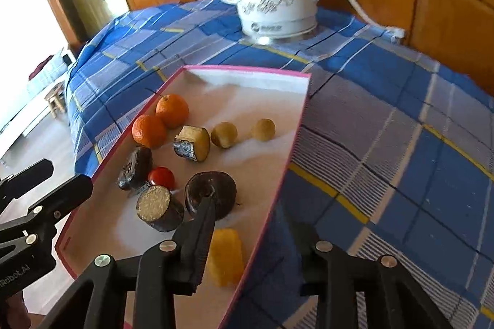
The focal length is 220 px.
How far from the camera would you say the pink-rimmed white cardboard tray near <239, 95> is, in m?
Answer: 0.279 meters.
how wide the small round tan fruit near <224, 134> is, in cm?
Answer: About 2.5 centimeters.
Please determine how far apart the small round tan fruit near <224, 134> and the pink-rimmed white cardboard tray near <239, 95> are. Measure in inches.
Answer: I'd say 3.5 inches.
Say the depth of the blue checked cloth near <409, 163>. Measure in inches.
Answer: Close to 7.3 inches.
